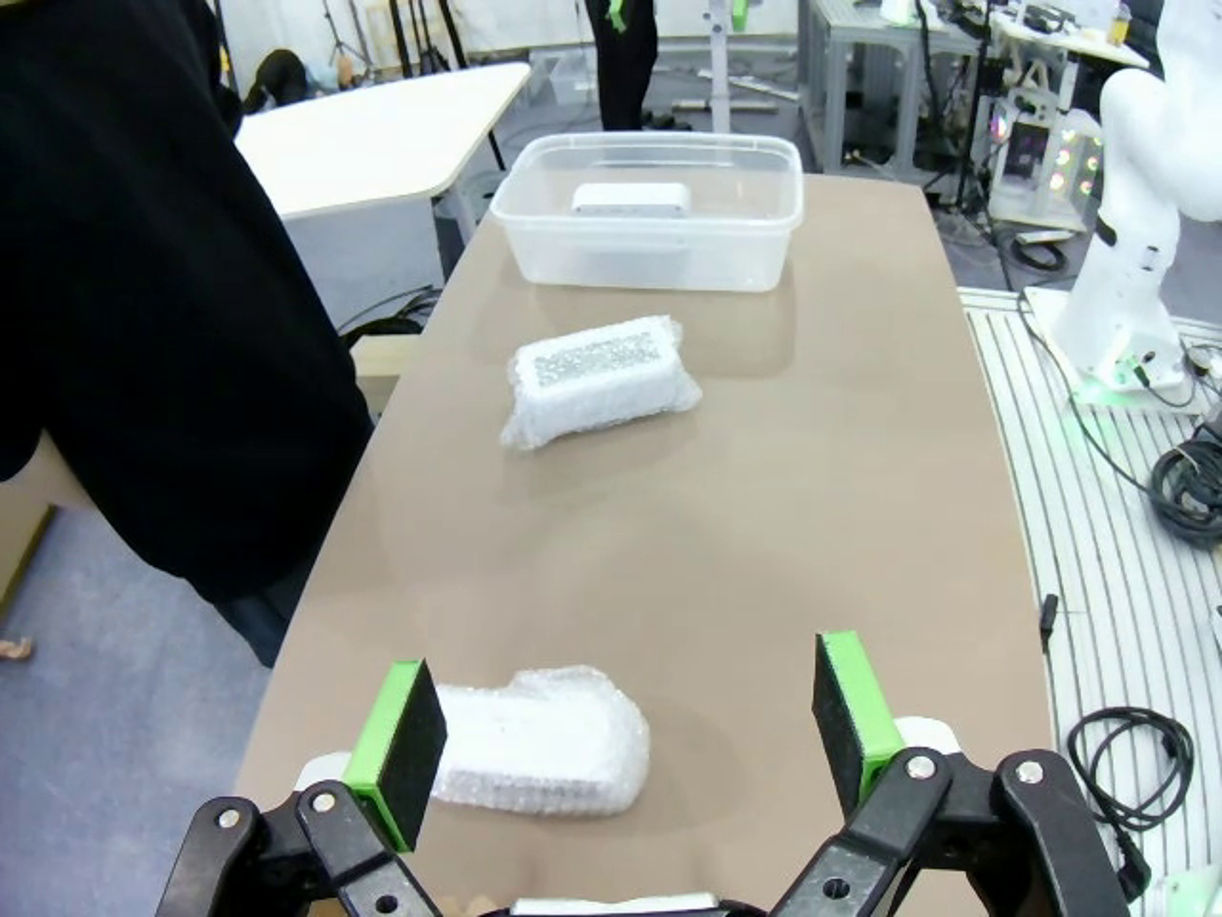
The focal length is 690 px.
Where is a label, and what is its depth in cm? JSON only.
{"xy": [592, 356], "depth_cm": 60.7}
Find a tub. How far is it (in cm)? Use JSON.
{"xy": [646, 251], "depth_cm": 69.4}
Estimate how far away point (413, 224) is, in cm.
262.1
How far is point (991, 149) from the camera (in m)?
2.132
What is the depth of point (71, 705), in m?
1.454
